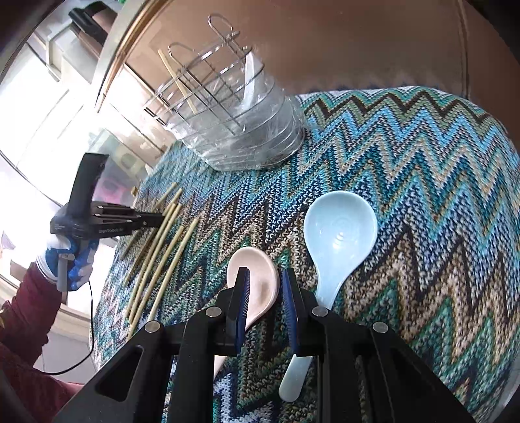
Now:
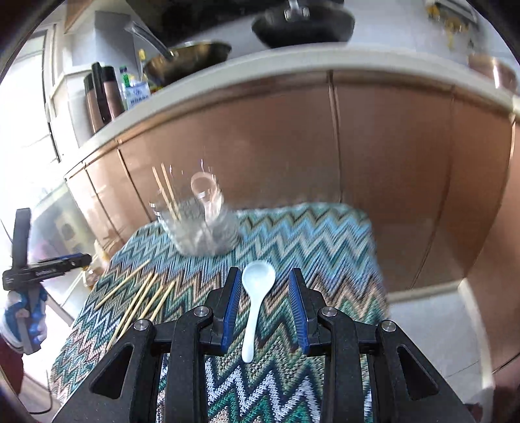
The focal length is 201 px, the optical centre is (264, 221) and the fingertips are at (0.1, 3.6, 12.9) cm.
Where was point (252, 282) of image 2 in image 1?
[323, 243]
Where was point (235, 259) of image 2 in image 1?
[295, 176]
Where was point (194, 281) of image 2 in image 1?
[225, 219]
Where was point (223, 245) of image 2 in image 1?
[272, 153]
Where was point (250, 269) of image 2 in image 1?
[323, 206]
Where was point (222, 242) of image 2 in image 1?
[271, 148]
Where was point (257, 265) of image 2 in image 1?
[339, 195]
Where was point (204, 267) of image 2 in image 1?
[242, 192]
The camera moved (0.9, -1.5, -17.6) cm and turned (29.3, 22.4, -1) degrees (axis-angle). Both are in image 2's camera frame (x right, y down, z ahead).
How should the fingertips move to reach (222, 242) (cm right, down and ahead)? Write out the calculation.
In image 1: (271, 148)
Lens distortion: small
Without the rotation = (271, 148) rotated by (-29.3, -22.4, 1) degrees = (190, 254)
Parallax in x = 190 - 222 = -32 px
Pixels from centre = 190 - 264 = -74 px
Depth = (focal length * move right - pixels from centre * move ahead) / parallax = (201 * 0.9 - (-74) * (-17.6)) / (-32) = (180.9 - 1302.4) / (-32) = -1121.5 / (-32) = 35.0 cm
Right of the camera = (x - centre x) * depth / focal length = (222 - 264) * 35.0 / 201 = -7.3 cm
Down from the camera = (y - centre y) * depth / focal length = (242 - 221) * 35.0 / 201 = 3.7 cm
From the fingertips = (right, down, depth) - fingertips = (-7.3, 3.7, 35.0) - (0.1, 3.6, 12.9) = (-7.4, 0.1, 22.1) cm
Is that point where the fingertips would close? no
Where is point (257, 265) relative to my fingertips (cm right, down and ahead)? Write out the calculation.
In image 1: (339, 195)
Lens distortion: small
Without the rotation = (339, 195) rotated by (-29.3, -22.4, 1) degrees = (257, 302)
Parallax in y = 302 - 265 = 37 px
Pixels from centre = 302 - 221 = 81 px
Depth = (focal length * move down - pixels from centre * move ahead) / parallax = (201 * (-1.5) - 81 * (-17.6)) / 37 = (-301.5 - (-1425.6)) / 37 = 1124.1 / 37 = 30.4 cm
Right of the camera = (x - centre x) * depth / focal length = (257 - 264) * 30.4 / 201 = -1.1 cm
Down from the camera = (y - centre y) * depth / focal length = (265 - 221) * 30.4 / 201 = 6.7 cm
From the fingertips = (right, down, depth) - fingertips = (-1.1, 6.7, 30.4) - (0.1, 3.6, 12.9) = (-1.2, 3.1, 17.5) cm
Is that point where the fingertips would close? no
